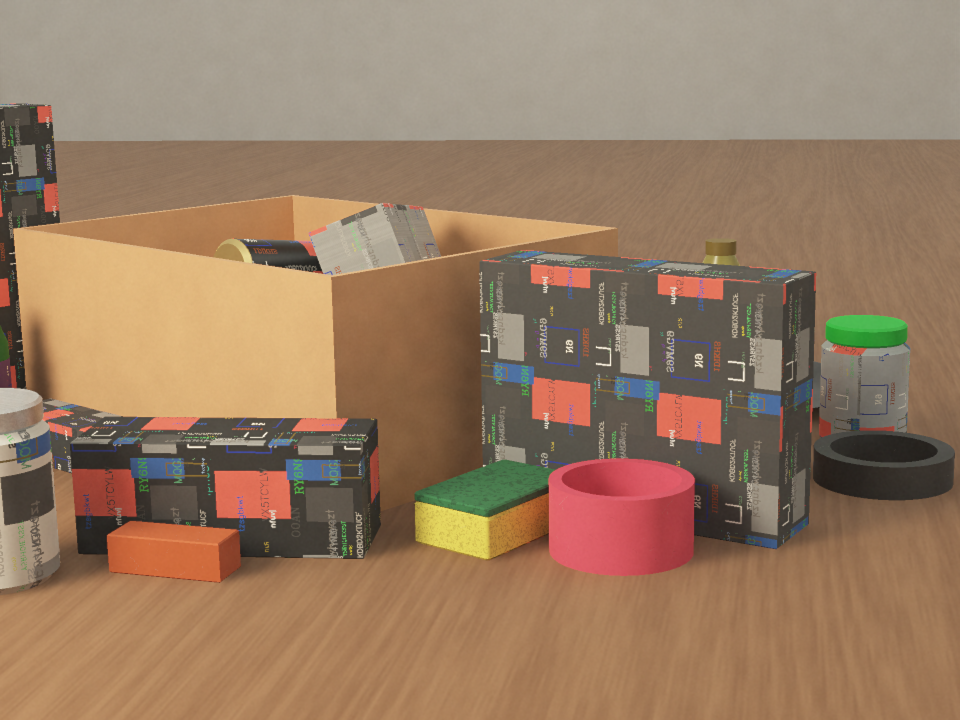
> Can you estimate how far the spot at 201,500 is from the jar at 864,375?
0.52 meters
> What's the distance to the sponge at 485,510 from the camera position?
0.98 meters
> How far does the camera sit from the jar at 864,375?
1.20 meters
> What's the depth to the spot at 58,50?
4.51 meters
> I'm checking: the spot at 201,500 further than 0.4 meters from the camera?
yes
